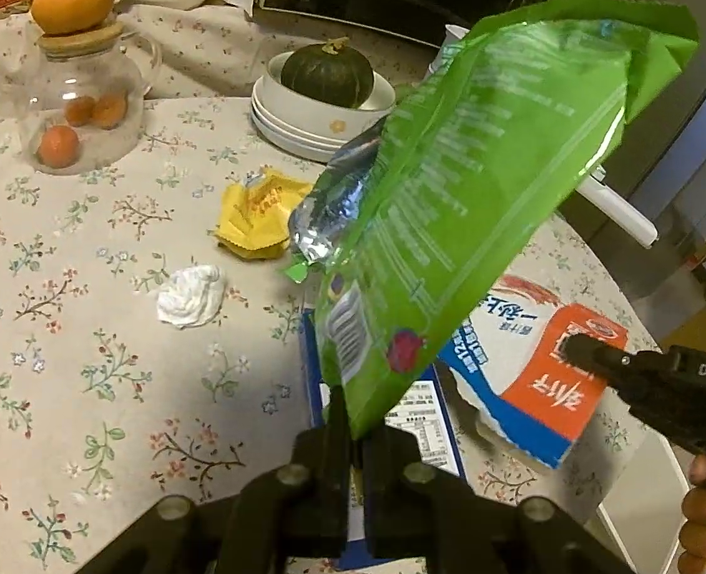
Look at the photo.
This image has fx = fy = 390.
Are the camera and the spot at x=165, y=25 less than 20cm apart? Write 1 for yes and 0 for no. 0
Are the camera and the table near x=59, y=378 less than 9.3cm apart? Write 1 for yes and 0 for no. 0
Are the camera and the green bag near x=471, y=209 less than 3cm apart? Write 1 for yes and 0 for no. 0
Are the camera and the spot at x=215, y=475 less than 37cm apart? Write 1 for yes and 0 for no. 1
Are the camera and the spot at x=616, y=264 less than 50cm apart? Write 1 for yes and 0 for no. 0
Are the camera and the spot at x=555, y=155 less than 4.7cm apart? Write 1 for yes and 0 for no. 0
